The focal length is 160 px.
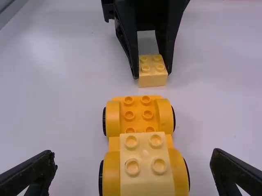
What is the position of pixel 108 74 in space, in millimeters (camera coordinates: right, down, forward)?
(-29, -32, 204)

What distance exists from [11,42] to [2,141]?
173 millimetres

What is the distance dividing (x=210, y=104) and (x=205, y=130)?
0.034 metres

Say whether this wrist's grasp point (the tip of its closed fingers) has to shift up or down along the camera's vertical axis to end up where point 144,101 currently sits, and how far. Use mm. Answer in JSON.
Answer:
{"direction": "up", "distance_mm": 33}

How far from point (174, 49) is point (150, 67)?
0.077m

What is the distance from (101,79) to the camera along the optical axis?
7.83 inches

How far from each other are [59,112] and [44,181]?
9.5cm

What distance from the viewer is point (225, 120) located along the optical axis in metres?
0.163

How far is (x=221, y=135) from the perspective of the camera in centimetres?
15.4

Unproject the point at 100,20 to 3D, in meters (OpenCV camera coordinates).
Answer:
(-0.055, -0.142, 0.286)

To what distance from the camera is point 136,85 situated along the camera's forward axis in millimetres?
194

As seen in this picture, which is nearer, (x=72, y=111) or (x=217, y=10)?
(x=72, y=111)

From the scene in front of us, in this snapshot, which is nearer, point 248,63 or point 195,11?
point 248,63

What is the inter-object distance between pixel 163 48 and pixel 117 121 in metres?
0.114

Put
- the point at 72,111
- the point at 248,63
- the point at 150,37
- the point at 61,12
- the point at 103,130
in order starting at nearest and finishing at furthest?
the point at 103,130, the point at 72,111, the point at 248,63, the point at 150,37, the point at 61,12

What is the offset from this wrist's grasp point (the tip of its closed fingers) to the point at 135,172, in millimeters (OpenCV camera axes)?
(2, 9, 1)

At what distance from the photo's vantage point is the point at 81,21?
0.285m

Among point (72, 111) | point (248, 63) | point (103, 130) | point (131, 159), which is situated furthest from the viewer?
point (248, 63)

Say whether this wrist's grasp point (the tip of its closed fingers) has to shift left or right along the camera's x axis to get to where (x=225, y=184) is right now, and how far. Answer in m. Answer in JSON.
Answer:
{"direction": "right", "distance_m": 0.047}

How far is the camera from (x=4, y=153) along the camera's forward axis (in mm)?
144

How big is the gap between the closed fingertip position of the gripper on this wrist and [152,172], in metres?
0.015

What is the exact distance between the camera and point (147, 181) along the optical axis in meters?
0.095

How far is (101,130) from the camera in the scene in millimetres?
158

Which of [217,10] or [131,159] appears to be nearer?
[131,159]

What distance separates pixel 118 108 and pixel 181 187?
0.073m

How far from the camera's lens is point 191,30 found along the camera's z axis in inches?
10.50

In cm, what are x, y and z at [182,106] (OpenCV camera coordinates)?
(5.6, 0.7, 17.5)
